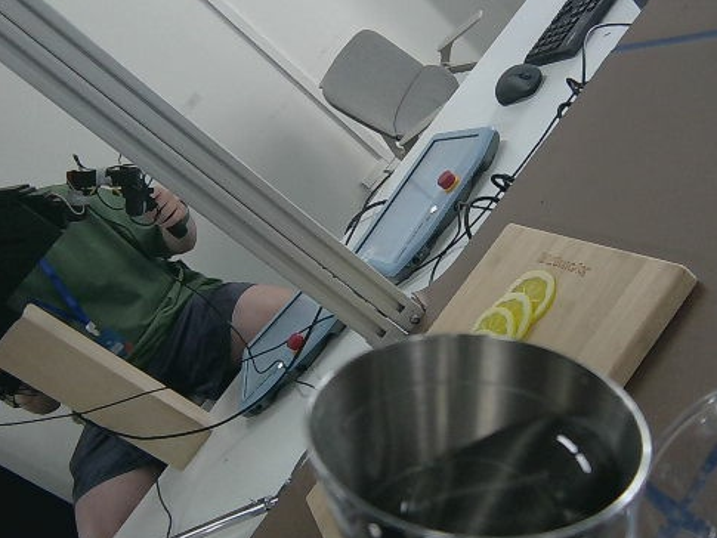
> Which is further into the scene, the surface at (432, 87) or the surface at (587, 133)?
the surface at (432, 87)
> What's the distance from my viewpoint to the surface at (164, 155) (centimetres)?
61 centimeters
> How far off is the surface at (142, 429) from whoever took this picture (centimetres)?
129 centimeters
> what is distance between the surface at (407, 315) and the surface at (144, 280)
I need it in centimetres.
110 centimeters
